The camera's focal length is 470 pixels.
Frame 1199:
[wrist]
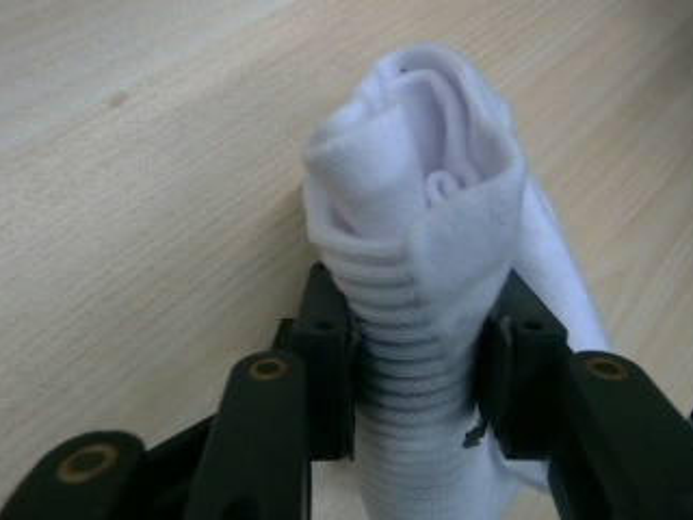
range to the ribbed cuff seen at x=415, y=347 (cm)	8.1
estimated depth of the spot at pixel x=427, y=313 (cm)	7.9
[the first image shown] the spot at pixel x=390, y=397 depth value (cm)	8.4
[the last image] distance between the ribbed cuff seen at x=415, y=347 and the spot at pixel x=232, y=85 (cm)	7.9
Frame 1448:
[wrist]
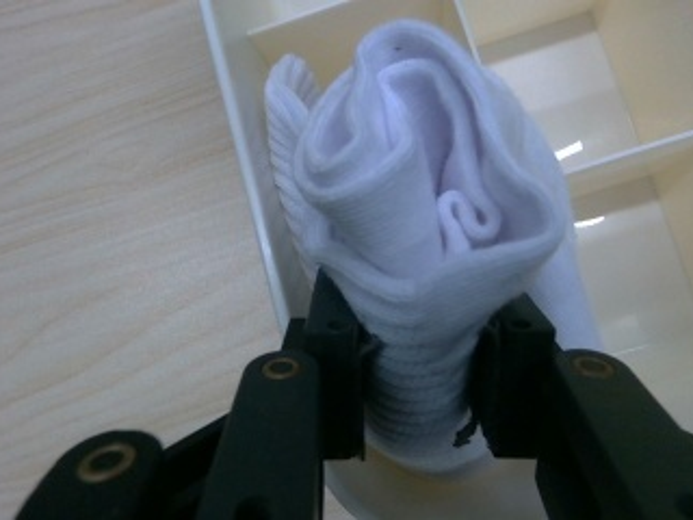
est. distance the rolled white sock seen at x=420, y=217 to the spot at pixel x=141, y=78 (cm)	16.1
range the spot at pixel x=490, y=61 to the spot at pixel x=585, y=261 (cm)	8.0
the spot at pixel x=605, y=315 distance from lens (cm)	15.7
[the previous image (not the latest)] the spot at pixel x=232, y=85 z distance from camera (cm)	11.7
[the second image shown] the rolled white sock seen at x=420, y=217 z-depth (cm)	7.9
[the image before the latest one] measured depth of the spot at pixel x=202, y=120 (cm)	11.3
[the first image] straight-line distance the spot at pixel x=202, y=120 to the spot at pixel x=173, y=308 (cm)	4.5
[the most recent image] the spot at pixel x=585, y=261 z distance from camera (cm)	15.9
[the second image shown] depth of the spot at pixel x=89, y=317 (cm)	18.7
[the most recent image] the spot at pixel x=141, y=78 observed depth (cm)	19.2
